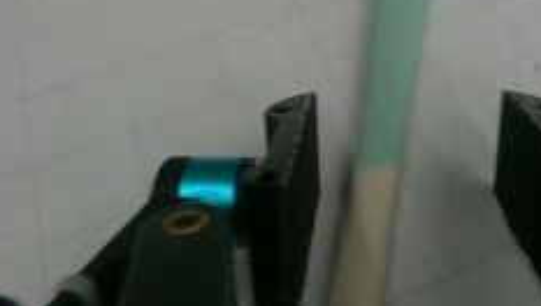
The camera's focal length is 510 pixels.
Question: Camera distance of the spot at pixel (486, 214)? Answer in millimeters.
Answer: Approximately 100 millimeters.

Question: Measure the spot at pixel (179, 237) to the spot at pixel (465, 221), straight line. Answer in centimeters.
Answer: Approximately 6.1 centimeters.

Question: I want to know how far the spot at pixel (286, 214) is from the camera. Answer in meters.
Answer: About 0.071 meters.

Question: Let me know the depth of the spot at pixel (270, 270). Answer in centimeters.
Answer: The spot at pixel (270, 270) sits about 7.3 centimeters away.

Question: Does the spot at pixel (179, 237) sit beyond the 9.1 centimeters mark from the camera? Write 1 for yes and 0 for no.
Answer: 0

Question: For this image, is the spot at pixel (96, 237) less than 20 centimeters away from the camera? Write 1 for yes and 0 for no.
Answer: 1

